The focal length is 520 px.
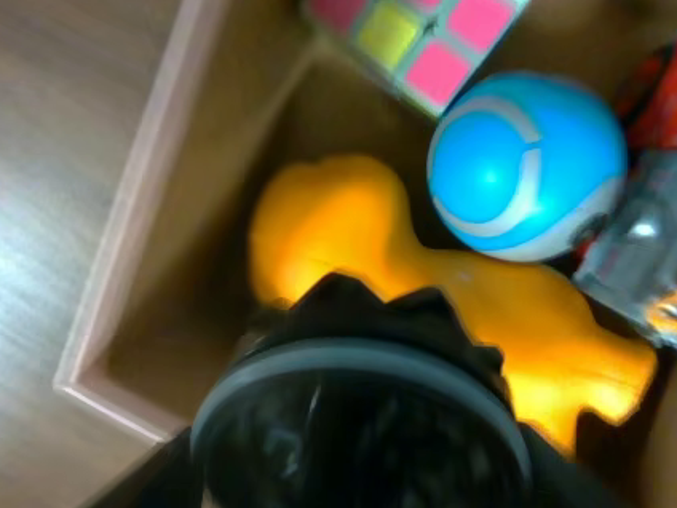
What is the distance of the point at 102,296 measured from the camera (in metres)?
0.157

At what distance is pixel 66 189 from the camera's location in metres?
0.261

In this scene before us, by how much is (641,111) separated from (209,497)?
167 mm

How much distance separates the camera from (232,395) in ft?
0.247

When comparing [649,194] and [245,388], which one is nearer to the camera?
[245,388]

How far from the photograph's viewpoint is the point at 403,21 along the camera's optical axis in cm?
16.7

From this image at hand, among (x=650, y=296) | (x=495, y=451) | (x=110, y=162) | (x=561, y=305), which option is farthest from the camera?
(x=110, y=162)

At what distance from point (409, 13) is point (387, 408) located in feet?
0.454

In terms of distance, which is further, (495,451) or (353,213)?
(353,213)

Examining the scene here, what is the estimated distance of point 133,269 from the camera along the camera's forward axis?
15.8cm

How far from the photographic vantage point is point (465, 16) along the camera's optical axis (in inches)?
6.46

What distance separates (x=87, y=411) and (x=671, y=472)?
269 mm

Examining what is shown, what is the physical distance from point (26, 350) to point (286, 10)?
0.740ft

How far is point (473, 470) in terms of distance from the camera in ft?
0.230

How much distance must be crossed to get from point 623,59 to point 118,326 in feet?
0.691

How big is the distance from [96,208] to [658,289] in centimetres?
24.3

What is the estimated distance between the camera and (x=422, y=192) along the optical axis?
0.725 ft

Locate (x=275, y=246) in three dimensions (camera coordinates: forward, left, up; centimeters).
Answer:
(18.5, 2.2, 0.3)

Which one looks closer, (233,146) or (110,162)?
(233,146)

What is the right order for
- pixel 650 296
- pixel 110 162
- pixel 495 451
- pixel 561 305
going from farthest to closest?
pixel 110 162 → pixel 561 305 → pixel 650 296 → pixel 495 451

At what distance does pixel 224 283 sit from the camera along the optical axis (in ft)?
0.769

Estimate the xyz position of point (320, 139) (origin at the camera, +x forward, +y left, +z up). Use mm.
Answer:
(232, 8, 51)

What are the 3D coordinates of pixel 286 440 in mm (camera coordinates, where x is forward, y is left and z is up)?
(73, 7, -27)
